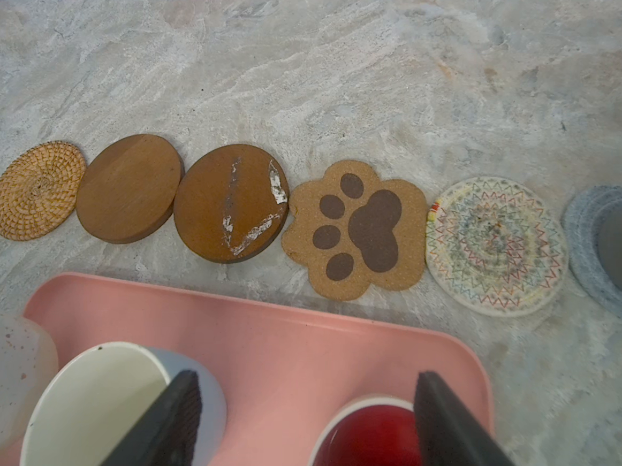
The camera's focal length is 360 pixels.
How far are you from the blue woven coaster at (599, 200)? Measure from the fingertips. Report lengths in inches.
Around 12.3in.
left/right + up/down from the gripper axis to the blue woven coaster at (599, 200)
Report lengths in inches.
9.2in right, 2.1in down.
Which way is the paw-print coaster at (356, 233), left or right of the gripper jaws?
Right.
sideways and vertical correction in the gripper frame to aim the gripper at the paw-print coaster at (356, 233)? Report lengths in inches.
1.5in right, 3.4in down.
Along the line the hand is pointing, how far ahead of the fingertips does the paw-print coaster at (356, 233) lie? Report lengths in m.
Around 0.202m.
